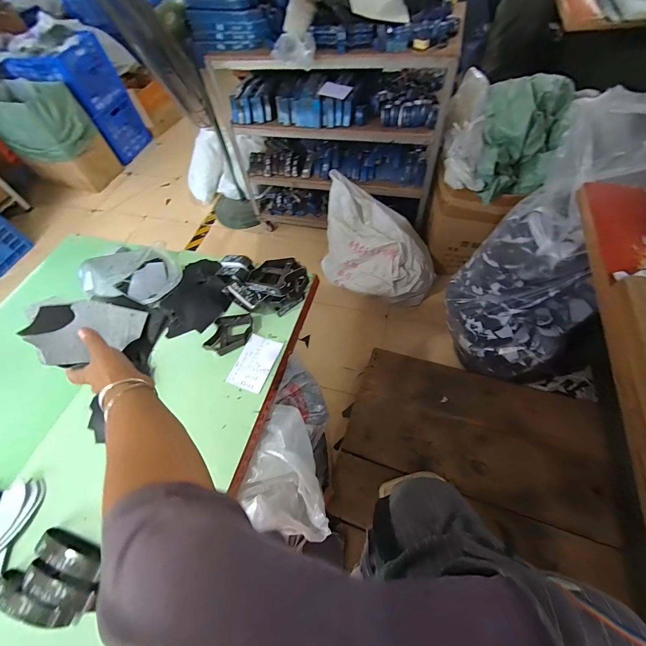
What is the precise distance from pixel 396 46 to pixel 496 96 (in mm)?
418

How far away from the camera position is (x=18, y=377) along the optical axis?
94.6 centimetres

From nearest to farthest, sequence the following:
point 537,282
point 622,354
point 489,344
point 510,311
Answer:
1. point 622,354
2. point 537,282
3. point 510,311
4. point 489,344

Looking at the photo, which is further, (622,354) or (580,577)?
(580,577)

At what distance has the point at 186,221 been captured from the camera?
90.63 inches

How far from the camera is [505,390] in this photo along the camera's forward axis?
135.6cm

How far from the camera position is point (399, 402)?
135.9cm

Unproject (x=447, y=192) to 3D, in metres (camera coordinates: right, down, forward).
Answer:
(0.580, -0.608, 1.431)

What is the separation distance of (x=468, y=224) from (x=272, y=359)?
125.7cm

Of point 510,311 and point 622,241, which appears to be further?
point 510,311

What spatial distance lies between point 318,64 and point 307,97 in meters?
0.214

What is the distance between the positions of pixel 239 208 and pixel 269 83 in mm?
925

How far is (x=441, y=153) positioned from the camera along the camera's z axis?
1.474 m

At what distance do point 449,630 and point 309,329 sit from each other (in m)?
1.585

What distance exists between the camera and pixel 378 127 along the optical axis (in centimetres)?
142.3

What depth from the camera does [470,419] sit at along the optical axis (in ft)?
4.298

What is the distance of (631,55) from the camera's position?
1.048 metres

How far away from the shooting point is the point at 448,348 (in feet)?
5.617

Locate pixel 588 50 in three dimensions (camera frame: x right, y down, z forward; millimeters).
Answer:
(959, -986, 1110)

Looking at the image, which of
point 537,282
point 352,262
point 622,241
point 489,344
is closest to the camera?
point 622,241

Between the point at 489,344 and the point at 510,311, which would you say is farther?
the point at 489,344

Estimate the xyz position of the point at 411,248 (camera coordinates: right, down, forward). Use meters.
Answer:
(0.457, -0.387, 1.592)

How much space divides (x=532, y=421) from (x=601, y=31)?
1427mm
